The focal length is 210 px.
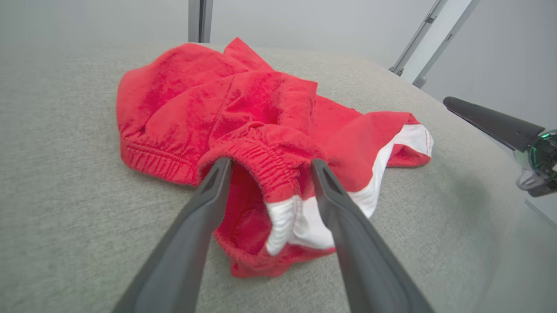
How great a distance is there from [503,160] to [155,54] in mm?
597

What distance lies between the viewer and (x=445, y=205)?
0.231 m

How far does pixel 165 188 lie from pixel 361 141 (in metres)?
0.168

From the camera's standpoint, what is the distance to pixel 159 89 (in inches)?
6.24

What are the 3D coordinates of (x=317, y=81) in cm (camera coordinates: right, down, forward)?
(6.4, -11.3, 34.5)

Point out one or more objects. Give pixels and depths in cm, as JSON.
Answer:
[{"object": "elastic waistband", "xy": [260, 160], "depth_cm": 10.3}]

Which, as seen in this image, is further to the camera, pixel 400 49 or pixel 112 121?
pixel 400 49

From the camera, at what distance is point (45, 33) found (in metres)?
0.429

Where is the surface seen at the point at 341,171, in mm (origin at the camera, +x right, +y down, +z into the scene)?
(48, 16, 163)

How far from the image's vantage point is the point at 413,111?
1.272ft

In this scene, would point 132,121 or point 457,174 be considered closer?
point 132,121

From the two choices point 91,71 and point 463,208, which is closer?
point 91,71

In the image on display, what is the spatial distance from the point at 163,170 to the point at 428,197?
0.857ft

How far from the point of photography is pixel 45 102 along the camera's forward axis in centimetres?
16.2

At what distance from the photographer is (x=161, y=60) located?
16.7 centimetres

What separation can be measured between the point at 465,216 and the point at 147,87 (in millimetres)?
333

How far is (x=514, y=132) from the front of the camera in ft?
0.624

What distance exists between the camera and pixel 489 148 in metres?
0.394
